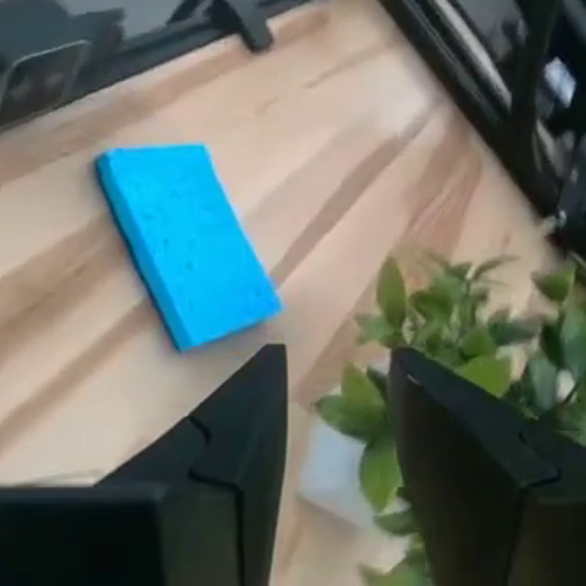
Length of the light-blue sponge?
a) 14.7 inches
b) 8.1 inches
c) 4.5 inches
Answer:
c
